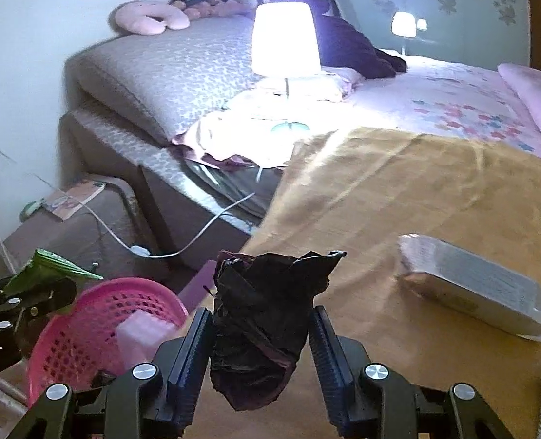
- How far is the spot at pixel (413,160) from me, looking through this camera? A rough figure will do. Tell me briefly.
- Estimated at 12 in.
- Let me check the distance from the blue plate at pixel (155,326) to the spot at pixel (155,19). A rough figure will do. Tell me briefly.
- No blue plate in view, so I can't say.
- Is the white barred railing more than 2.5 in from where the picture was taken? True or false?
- I can't answer that: there isn't a white barred railing in the photo.
- Judging by depth only, is the spot at pixel (131,312) nearer to the viewer than the dark crumpled wrapper? True or false?
- False
- Locate the golden cloth with one point.
- (409,195)
- is there a long wrapped packet here
True or false?
- True
